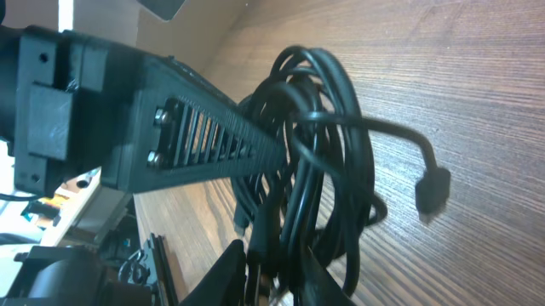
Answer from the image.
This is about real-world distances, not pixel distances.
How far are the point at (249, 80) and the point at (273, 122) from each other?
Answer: 413 mm
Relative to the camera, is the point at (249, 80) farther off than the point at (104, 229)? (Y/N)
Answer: N
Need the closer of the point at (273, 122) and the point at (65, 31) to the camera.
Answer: The point at (65, 31)
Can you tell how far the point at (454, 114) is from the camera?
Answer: 218 mm
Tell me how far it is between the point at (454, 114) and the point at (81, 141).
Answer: 249 mm
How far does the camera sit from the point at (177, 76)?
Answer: 122 mm
